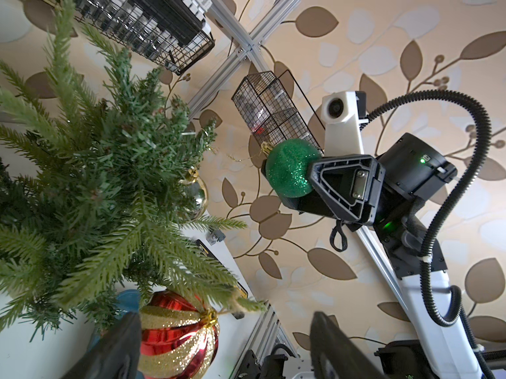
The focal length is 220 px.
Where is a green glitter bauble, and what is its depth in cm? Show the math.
Location: (290, 159)
Edges: (266, 161), (306, 171)
Size in the image = √((306 − 266)² + (171 − 161)²) = 41 px
True size ≈ 4.3 cm
Depth = focal length × true size / size in the image = 220 × 4.3 / 41 = 23.1 cm
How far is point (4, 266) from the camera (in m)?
0.165
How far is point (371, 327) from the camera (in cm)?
69.2
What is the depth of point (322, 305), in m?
0.753
